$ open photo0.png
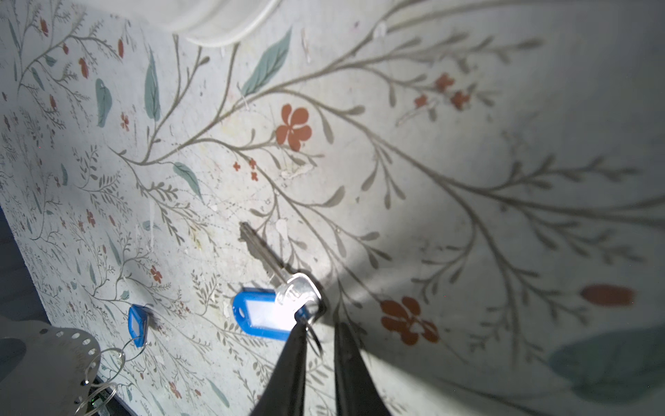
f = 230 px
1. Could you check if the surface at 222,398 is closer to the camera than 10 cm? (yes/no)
no
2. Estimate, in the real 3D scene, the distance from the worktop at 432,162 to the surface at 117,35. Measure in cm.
16.8 cm
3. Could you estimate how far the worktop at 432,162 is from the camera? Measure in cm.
6.5 cm
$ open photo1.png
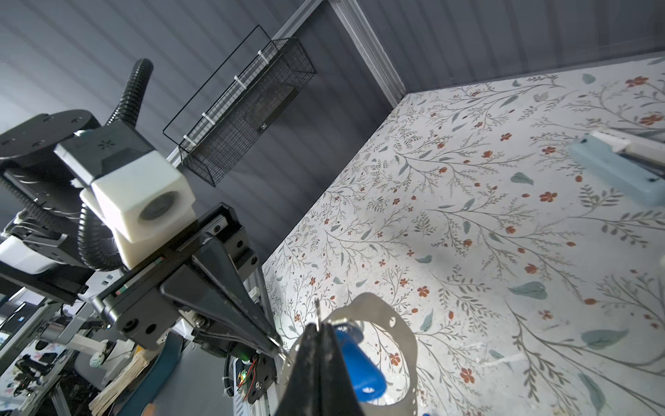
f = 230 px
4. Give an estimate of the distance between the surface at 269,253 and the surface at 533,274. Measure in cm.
69.6 cm
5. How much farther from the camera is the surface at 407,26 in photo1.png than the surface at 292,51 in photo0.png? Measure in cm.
53.3 cm
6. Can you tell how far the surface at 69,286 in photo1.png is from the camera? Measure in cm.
37.5 cm
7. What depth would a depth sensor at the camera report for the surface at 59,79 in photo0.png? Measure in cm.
17.4 cm
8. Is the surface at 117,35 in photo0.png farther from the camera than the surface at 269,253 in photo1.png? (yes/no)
no
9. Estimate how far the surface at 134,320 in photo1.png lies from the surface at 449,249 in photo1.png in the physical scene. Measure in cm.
37.8 cm
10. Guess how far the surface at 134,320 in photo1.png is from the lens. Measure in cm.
14.5 cm
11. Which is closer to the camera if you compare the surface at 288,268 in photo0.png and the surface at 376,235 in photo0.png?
the surface at 376,235 in photo0.png
